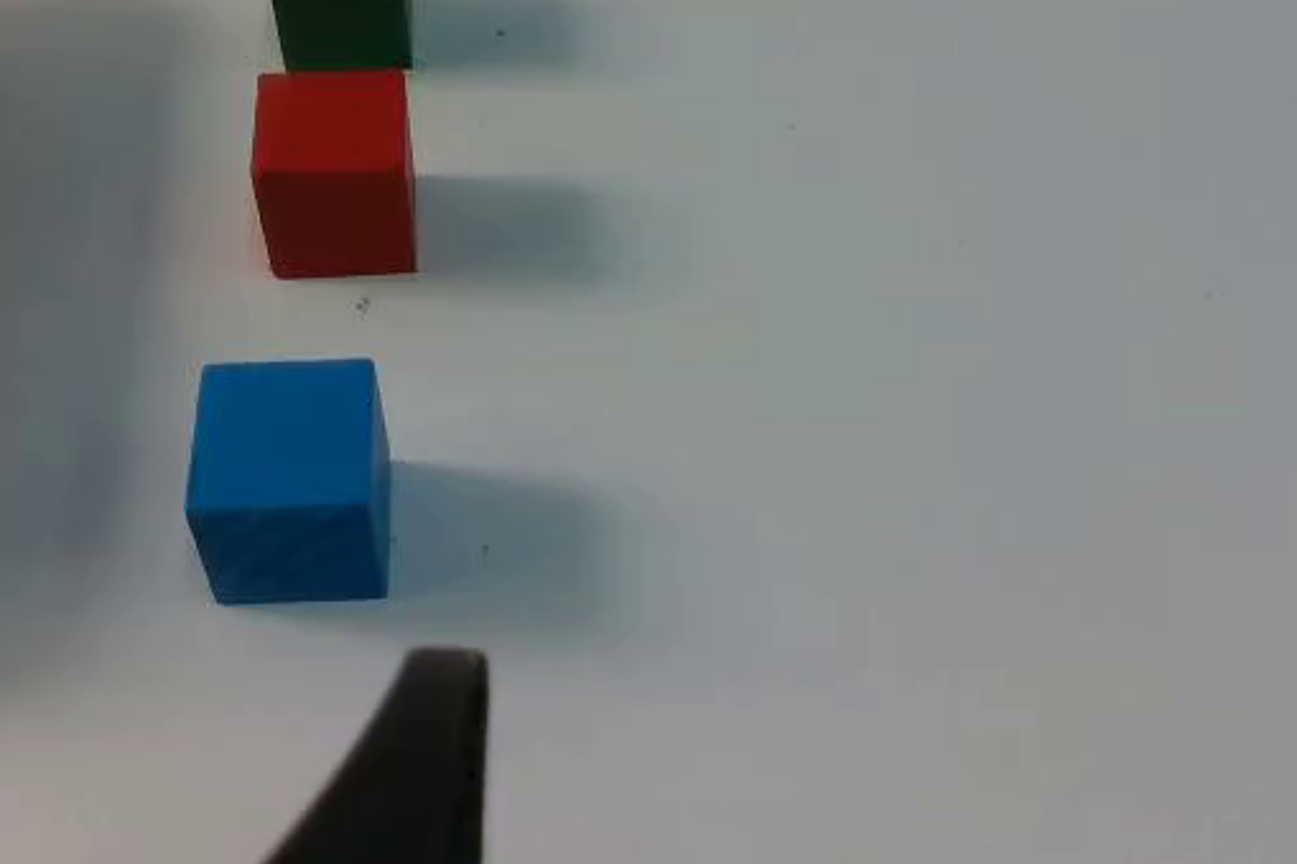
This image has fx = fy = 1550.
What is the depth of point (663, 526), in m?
0.47
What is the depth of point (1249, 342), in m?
0.51
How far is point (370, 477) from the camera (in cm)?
41.9
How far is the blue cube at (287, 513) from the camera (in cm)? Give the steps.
Real span ≈ 6.9 cm
Edge pixels: (283, 364), (290, 603)
Apparent span = √((290 − 283)² + (603 − 364)²) = 239 px
Depth = focal length × real span ÷ apparent span = 1550 × 6.9 ÷ 239 = 44.7 cm
